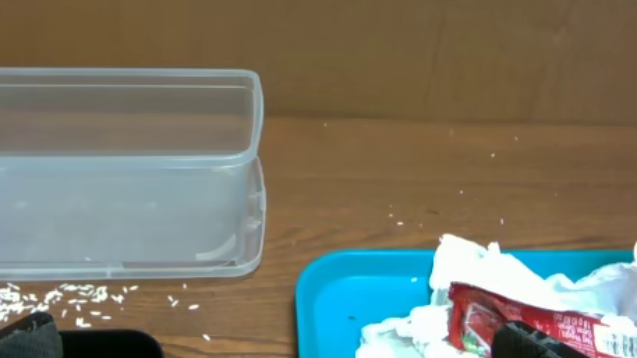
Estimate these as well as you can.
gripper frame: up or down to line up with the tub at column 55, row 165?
Down
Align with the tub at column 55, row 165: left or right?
Left
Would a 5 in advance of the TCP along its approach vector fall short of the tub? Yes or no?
Yes
